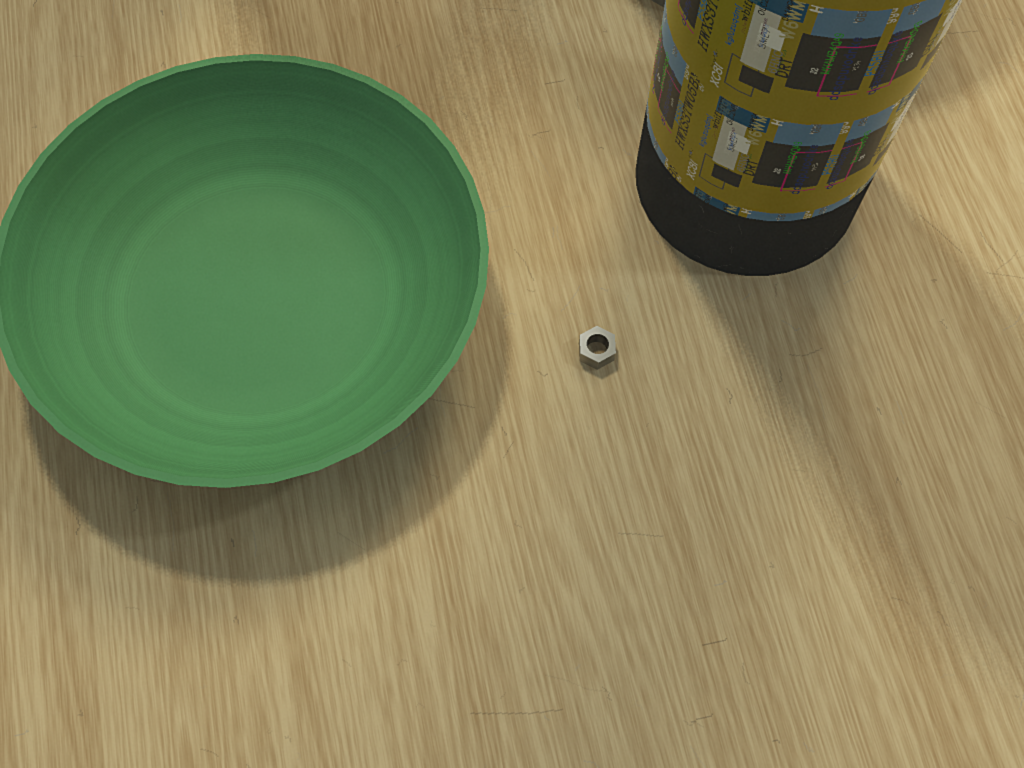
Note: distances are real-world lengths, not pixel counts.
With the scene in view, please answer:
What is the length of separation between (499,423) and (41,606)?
0.168m

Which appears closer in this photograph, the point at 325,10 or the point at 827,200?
the point at 827,200

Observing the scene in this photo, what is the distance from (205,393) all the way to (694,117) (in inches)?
7.72

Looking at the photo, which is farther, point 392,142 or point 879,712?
point 392,142

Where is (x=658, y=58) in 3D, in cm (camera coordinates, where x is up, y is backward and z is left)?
(11.0, -42.2, -5.0)

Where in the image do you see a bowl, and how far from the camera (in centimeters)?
(240,270), 46.7 centimeters

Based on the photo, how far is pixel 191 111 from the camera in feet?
1.552

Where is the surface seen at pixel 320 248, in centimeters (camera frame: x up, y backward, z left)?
(5.1, -47.1, 7.2)

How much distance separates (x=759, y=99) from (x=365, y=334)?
16.5 centimetres

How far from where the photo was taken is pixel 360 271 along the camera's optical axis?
1.534ft

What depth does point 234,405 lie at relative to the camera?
0.445 meters

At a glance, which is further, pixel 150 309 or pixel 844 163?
pixel 150 309

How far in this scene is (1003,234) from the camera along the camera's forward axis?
0.482 m

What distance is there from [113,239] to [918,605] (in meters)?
0.317

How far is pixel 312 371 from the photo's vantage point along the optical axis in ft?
1.478

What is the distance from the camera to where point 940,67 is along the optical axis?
0.515 m

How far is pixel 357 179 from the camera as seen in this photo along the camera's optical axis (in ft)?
1.563

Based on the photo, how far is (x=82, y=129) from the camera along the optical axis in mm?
456
